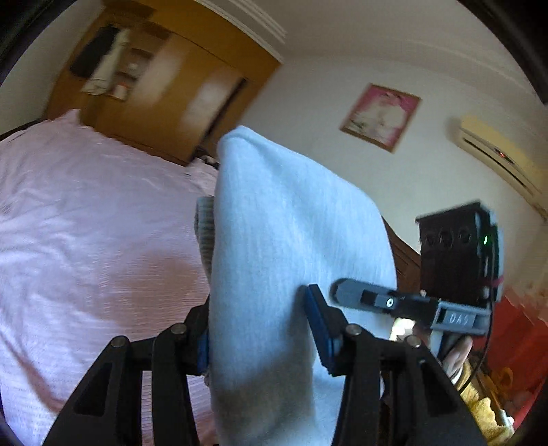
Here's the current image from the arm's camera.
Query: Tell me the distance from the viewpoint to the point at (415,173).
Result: About 1106 millimeters.
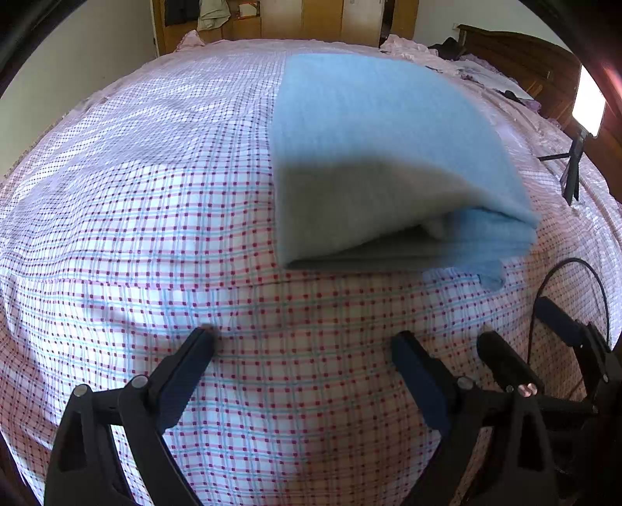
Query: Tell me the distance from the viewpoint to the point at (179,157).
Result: About 139 millimeters.
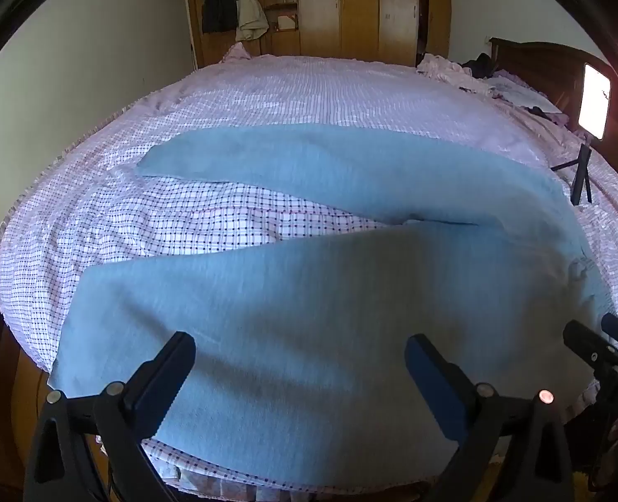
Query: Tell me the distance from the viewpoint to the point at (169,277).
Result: About 180 millimeters.
